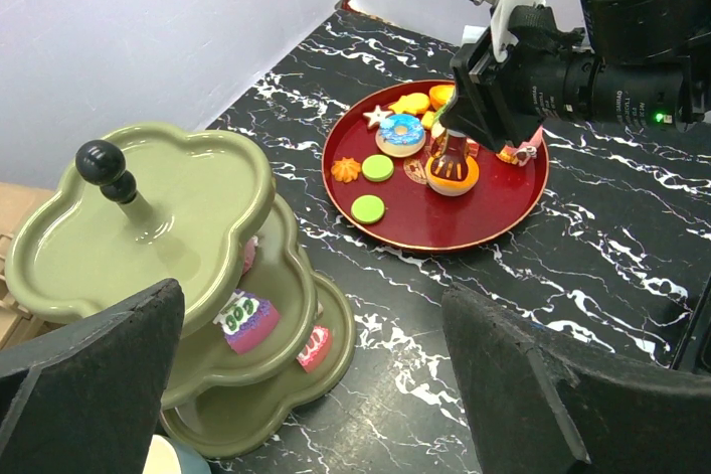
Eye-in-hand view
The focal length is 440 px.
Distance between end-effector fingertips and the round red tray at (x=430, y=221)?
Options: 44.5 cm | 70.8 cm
44.5 cm
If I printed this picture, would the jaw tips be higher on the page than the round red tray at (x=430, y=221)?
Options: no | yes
no
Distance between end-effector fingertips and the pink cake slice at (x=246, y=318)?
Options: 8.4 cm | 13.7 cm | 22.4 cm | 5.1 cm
22.4 cm
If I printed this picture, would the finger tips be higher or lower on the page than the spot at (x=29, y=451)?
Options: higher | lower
higher
